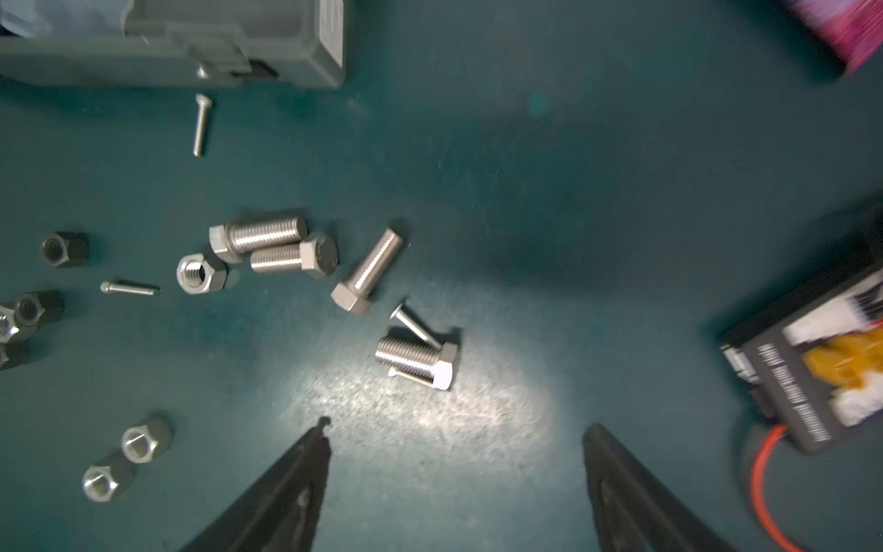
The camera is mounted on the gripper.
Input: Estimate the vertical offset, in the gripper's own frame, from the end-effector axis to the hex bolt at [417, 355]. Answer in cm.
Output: Down 4.1 cm
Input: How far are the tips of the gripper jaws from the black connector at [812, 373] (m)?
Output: 0.199 m
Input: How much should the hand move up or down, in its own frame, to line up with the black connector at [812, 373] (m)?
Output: Down 0.032 m
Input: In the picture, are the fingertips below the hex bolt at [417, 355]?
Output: Yes
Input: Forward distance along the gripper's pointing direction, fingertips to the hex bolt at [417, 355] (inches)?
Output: 3.3 in
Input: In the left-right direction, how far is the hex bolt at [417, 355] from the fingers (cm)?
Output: Left 2.1 cm
